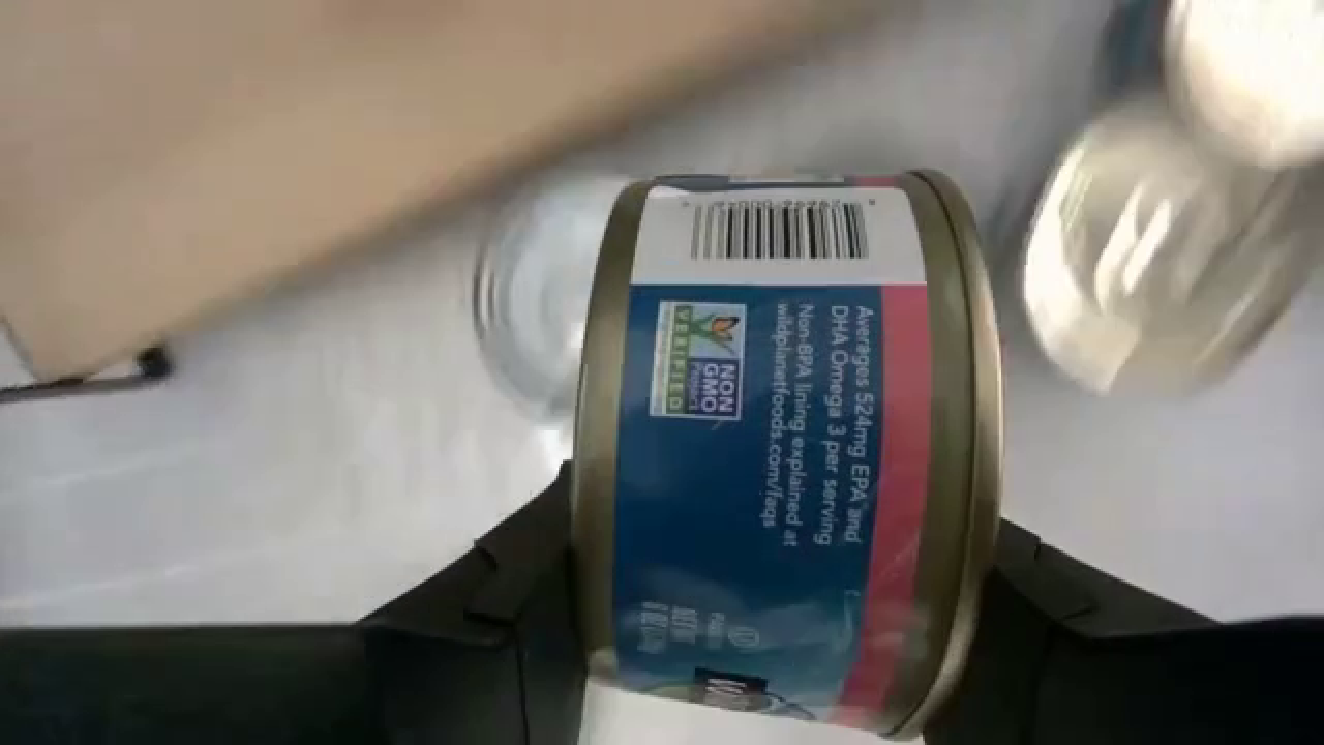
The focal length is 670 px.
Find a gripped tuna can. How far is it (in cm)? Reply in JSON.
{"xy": [776, 443], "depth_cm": 6.9}
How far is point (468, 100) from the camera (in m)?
0.195
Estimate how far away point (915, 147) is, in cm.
24.6
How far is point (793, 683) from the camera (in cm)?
7.5
